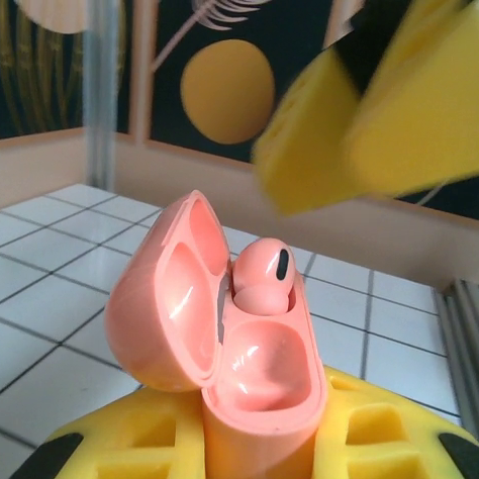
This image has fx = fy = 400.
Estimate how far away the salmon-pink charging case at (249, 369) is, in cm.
7.0
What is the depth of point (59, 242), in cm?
58.8
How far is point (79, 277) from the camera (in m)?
0.515
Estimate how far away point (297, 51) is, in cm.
66.2
